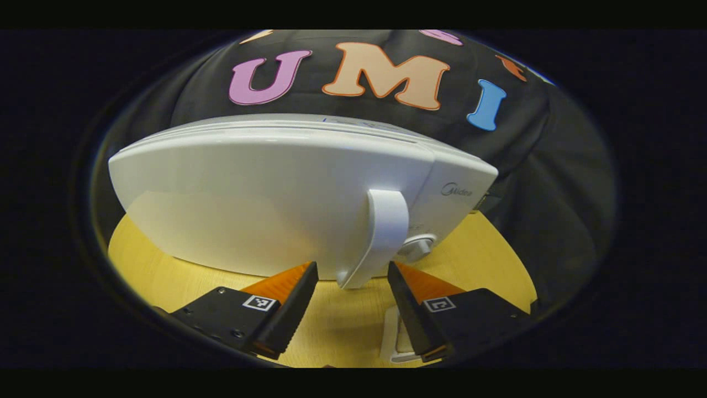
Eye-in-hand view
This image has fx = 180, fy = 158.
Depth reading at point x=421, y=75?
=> 362 mm.
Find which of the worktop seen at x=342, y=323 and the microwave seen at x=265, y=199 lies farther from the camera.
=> The worktop.
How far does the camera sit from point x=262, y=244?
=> 149 mm.
